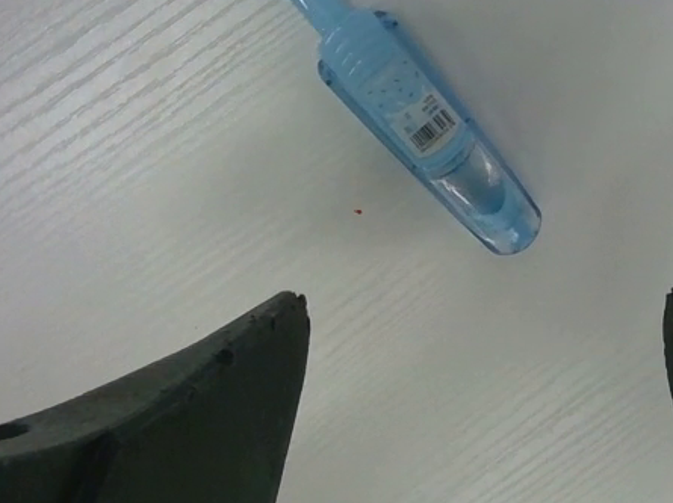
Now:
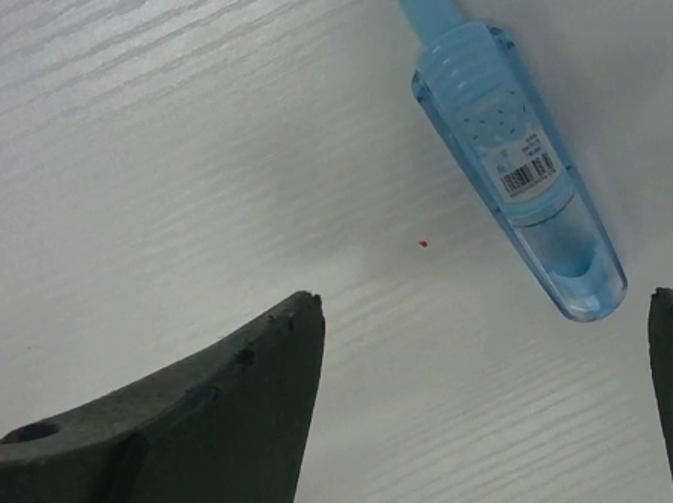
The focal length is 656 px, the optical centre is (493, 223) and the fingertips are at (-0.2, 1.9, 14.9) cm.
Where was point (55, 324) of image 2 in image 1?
[44, 341]
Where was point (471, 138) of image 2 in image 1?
[377, 107]
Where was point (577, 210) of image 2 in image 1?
[481, 154]
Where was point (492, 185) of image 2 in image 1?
[403, 145]
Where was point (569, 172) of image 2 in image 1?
[468, 124]
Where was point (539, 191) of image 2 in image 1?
[444, 142]
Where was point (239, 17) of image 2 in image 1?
[161, 40]
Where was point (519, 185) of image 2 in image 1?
[426, 140]
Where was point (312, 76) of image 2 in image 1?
[234, 80]
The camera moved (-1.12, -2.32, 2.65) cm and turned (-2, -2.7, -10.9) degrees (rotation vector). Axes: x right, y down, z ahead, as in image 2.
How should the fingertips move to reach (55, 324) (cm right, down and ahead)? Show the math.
Same point in image 1: (44, 341)
Lens distortion: small
Without the rotation = (44, 341) rotated by (2, 2.7, 10.9) degrees = (78, 233)
Parallax in y = 233 - 324 = -91 px
Pixels from centre = 233 - 223 = 10 px
Depth = (focal length × move down - pixels from centre × move ahead) / parallax = (656 × (-2.32) - 10 × 2.65) / (-91) = (-1521.92 - 26.5) / (-91) = -1548.42 / (-91) = 17.0 cm
Right of the camera ≈ -11.5 cm
Down from the camera ≈ 2.6 cm
From the fingertips = (right, down, depth) - fingertips = (-11.5, 2.6, 17.0) - (-0.2, 1.9, 14.9) = (-11.3, 0.7, 2.1) cm
Between the fingers? no
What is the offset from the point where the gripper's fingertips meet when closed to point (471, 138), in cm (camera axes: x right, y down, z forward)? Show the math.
Same point in image 1: (377, 107)
Lens distortion: small
Without the rotation = (377, 107) rotated by (2, 2.7, 10.9) degrees = (434, 67)
Parallax in y = 67 - 138 = -71 px
Pixels from centre = 67 - 223 = -156 px
Depth = (focal length × move down - pixels from centre × move ahead) / parallax = (656 × (-2.32) - (-156) × 2.65) / (-71) = (-1521.92 - (-413.4)) / (-71) = -1108.52 / (-71) = 15.6 cm
Right of the camera = (x - centre x) × depth / focal length = (471 - 493) × 15.6 / 656 = -0.5 cm
Down from the camera = (y - centre y) × depth / focal length = (138 - 223) × 15.6 / 656 = -2.0 cm
From the fingertips = (right, down, depth) - fingertips = (-0.5, -2.0, 15.6) - (-0.2, 1.9, 14.9) = (-0.3, -3.9, 0.7) cm
Between the fingers? no
